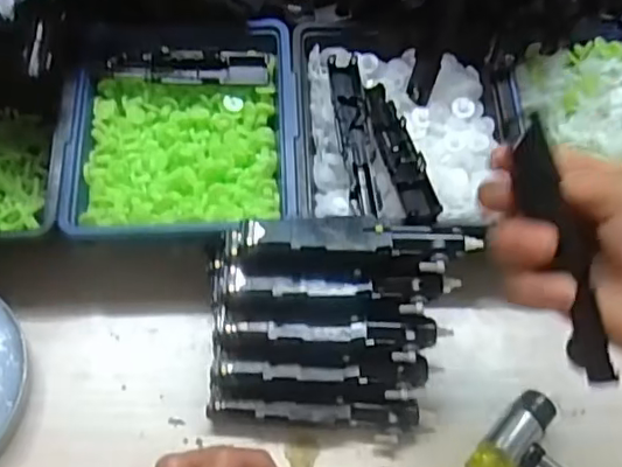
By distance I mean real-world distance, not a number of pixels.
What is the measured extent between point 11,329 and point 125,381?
0.075 meters

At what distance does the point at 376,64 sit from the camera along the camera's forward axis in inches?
19.18

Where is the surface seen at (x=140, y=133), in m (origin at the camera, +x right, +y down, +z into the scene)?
(-0.116, -0.068, 0.462)

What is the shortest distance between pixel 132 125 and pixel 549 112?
29.1 cm

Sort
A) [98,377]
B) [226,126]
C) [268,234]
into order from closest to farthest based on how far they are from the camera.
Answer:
1. [268,234]
2. [98,377]
3. [226,126]

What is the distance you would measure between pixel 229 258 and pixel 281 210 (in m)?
0.058

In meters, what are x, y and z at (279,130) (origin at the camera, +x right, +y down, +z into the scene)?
(-0.021, -0.069, 0.452)

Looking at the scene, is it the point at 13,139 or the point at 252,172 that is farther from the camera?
the point at 13,139

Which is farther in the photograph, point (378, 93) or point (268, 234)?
point (378, 93)

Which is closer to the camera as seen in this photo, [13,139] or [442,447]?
[442,447]

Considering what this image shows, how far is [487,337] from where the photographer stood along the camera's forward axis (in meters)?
0.432

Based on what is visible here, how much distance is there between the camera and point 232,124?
46.5cm

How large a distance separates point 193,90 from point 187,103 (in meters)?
0.010

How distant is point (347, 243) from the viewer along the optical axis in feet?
1.169

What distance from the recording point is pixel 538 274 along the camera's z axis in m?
0.287

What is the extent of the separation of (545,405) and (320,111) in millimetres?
235

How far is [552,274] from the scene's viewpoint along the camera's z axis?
0.932 feet

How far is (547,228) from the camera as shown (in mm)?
284

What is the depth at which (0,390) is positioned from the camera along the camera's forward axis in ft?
1.261

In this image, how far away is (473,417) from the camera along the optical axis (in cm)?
40.4

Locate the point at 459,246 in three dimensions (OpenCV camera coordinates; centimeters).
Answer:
(7.9, 0.7, 36.2)

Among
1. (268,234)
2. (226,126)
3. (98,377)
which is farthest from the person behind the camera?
(226,126)

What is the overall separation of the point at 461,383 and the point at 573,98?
0.218 m
